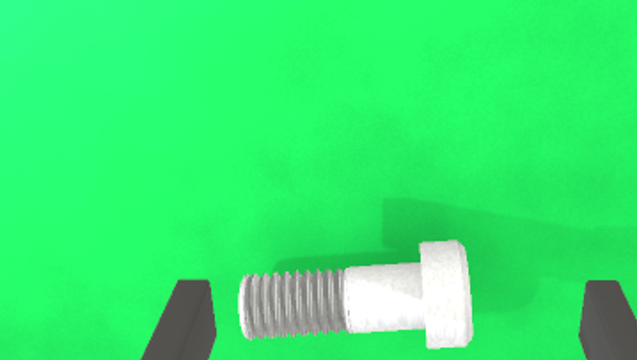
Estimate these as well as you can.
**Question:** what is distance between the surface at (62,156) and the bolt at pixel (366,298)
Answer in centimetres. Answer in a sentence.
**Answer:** The distance is about 9.9 cm.

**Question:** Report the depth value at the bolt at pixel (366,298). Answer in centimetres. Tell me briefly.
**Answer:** Roughly 20.8 cm.

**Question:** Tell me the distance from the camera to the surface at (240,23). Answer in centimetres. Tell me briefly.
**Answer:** Close to 20.1 cm.

